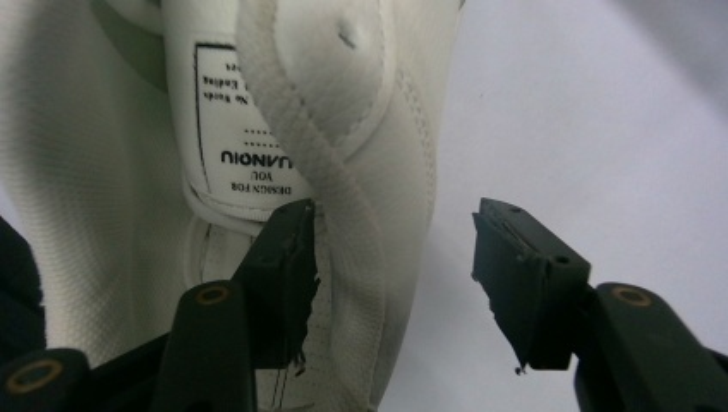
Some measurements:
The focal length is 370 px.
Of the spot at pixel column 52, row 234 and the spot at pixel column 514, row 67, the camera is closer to the spot at pixel column 52, row 234.
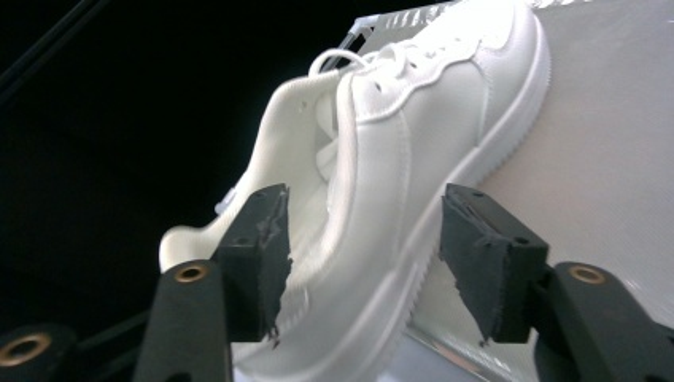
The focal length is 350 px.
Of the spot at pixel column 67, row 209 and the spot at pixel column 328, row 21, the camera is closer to the spot at pixel column 67, row 209.
